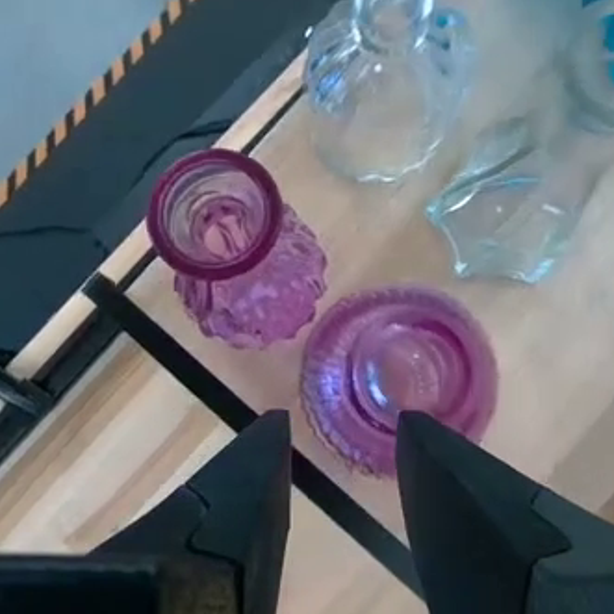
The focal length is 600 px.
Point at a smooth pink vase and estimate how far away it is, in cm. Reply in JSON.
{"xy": [401, 373], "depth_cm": 14.9}
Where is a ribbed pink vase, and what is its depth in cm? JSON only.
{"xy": [216, 245], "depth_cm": 16.4}
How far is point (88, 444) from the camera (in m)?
0.42
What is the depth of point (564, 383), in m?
0.26
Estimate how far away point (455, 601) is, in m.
0.08
